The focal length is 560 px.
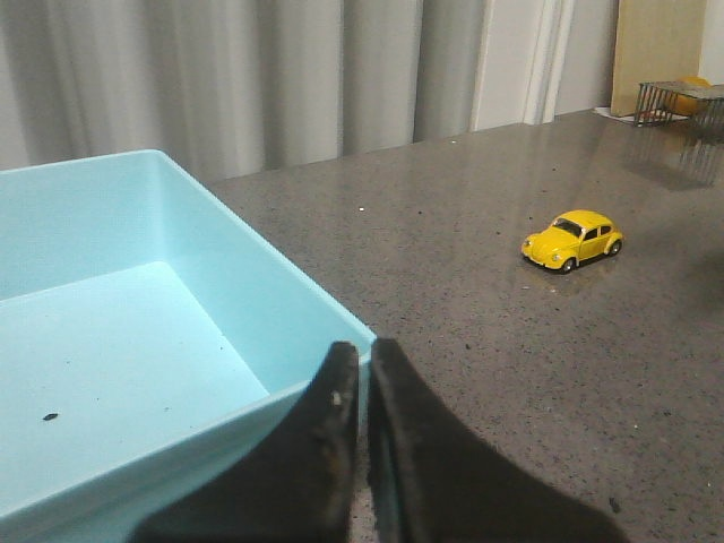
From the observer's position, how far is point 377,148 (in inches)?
32.98

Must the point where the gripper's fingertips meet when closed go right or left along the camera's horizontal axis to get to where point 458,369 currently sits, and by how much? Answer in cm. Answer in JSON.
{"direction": "right", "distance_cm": 6.7}

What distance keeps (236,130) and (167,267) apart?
277mm

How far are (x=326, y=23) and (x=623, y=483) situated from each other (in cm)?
59.0

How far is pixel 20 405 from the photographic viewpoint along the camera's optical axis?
1.093 ft

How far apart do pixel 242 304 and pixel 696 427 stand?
0.293 m

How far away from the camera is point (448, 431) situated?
76 mm

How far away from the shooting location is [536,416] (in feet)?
1.152

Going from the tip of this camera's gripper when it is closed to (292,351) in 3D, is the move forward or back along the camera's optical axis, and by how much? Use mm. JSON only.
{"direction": "forward", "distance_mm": 189}

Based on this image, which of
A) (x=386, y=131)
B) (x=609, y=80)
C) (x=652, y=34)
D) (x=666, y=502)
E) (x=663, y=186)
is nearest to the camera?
(x=666, y=502)

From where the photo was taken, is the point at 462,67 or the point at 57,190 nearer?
the point at 57,190

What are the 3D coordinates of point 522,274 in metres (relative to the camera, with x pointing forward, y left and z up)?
(0.508, -0.145, -0.023)

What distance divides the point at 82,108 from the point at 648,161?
0.744m

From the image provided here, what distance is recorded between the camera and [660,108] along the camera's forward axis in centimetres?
102.0

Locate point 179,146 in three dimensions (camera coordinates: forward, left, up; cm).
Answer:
(67.8, 22.2, 12.4)

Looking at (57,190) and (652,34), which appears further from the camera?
(652,34)

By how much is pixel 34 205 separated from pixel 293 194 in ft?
0.944

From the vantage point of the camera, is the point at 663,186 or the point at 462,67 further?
the point at 462,67

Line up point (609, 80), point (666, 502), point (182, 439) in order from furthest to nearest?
point (609, 80), point (666, 502), point (182, 439)

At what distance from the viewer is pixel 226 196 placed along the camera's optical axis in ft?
2.087

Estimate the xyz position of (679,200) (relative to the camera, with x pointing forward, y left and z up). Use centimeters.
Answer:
(68.4, -38.5, 5.8)

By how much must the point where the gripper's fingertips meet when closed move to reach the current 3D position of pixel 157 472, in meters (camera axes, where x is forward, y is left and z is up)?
(0.075, 0.069, -0.043)

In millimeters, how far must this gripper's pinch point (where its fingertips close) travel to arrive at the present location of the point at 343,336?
144

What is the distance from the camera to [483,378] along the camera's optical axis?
38.1cm

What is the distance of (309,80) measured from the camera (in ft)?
2.395

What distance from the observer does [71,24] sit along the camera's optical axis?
57.9 cm

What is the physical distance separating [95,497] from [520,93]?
908mm
